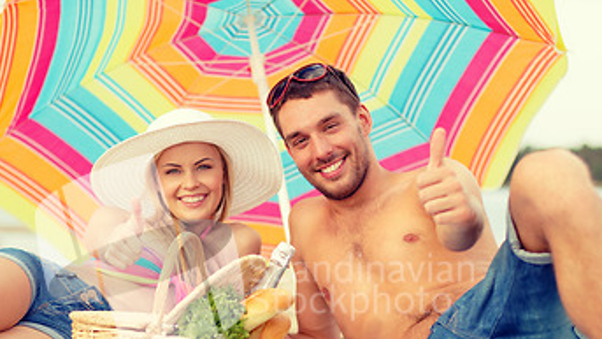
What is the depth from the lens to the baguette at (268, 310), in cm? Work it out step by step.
Opposite edges: (242, 323), (293, 295)
Actual size across the view ≈ 20.4 cm
Apparent size = √((293 − 242)² + (323 − 295)²) = 58 px
Focal length ≈ 680 px
Depth = focal length × actual size / apparent size = 680 × 20.4 / 58 = 239.2 cm
